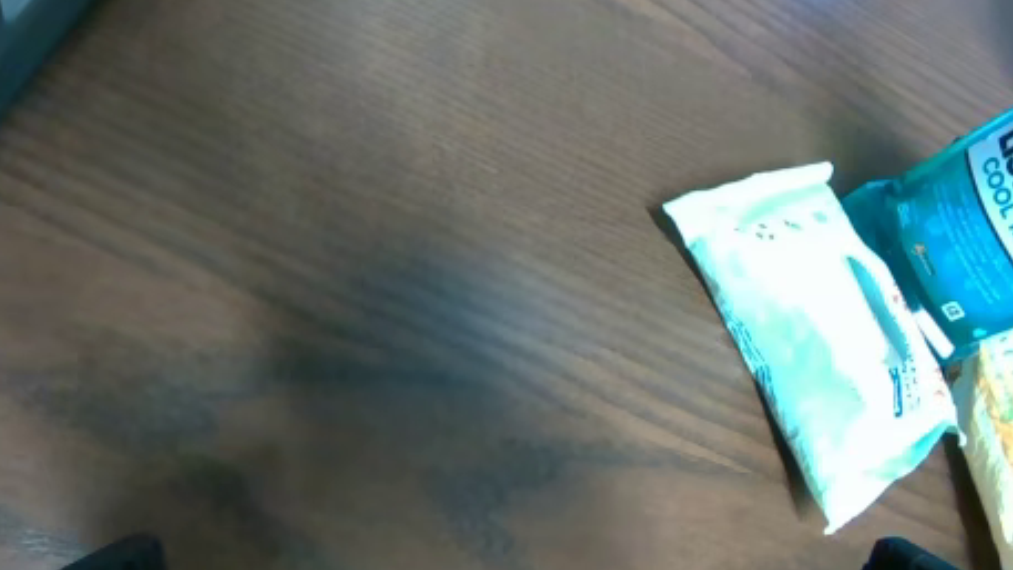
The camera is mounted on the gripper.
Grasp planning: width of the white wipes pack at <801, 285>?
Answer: roughly 5.7 centimeters
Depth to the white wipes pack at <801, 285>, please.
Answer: roughly 24.2 centimeters
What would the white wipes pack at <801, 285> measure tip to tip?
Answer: roughly 11.5 centimeters
